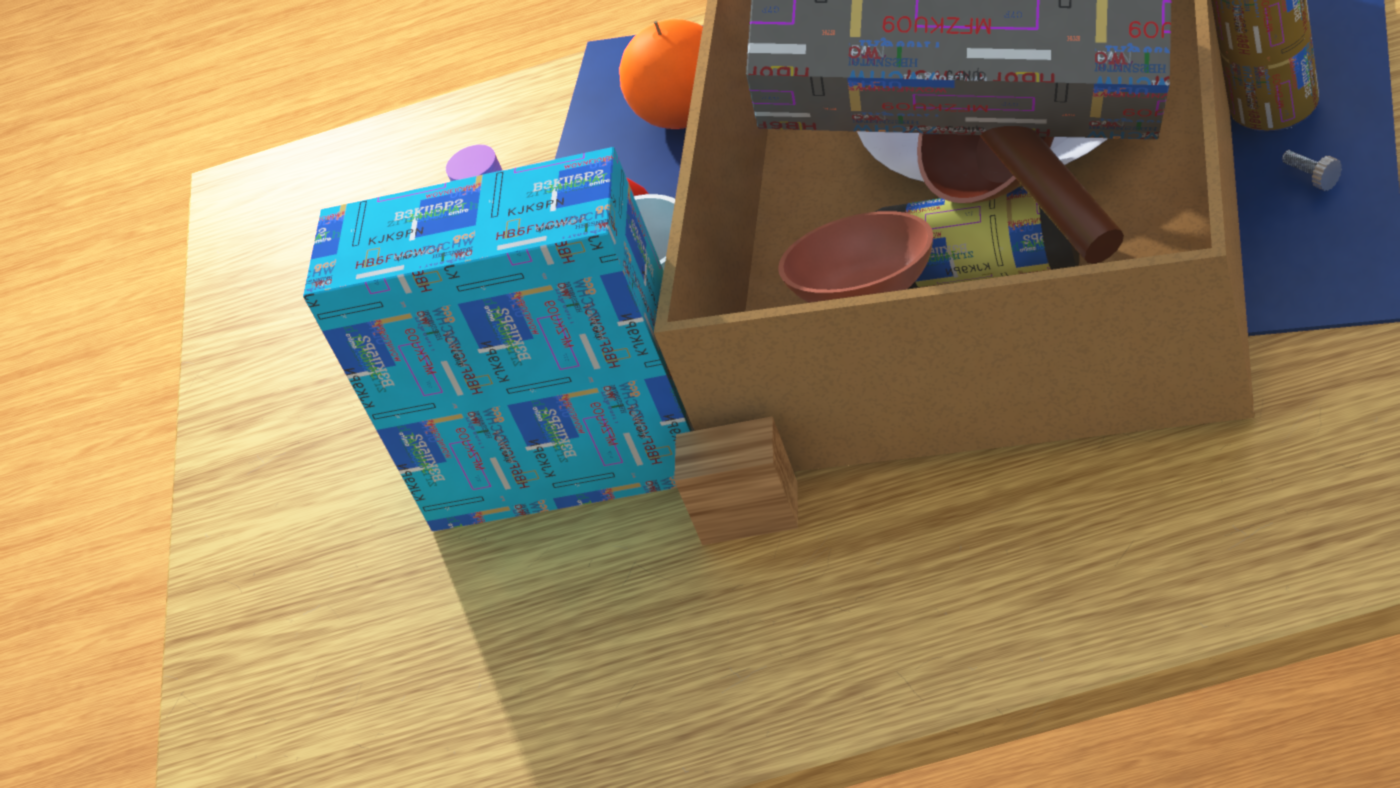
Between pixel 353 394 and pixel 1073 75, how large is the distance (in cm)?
50.7

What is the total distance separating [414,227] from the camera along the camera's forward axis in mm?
1269

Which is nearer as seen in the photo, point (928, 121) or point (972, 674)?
point (972, 674)

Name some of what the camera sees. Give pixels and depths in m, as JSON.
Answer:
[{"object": "bolt", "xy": [1318, 170], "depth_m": 1.361}]

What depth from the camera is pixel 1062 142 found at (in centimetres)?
145.4

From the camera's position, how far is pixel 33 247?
2805 millimetres

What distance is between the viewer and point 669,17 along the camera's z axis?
108.85 inches

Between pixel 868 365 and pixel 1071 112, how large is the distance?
0.584 ft

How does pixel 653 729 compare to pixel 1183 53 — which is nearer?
pixel 653 729

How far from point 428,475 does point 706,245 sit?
0.206m

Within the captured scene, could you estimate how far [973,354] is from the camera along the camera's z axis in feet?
4.115

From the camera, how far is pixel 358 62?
9.459 feet

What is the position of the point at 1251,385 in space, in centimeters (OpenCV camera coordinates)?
(29.6, -0.5, 127.8)

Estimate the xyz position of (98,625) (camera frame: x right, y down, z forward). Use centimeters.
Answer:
(-58.7, 22.6, 232.3)

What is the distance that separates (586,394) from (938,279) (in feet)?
0.737

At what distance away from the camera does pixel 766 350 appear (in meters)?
1.268

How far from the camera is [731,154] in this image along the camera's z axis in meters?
1.449
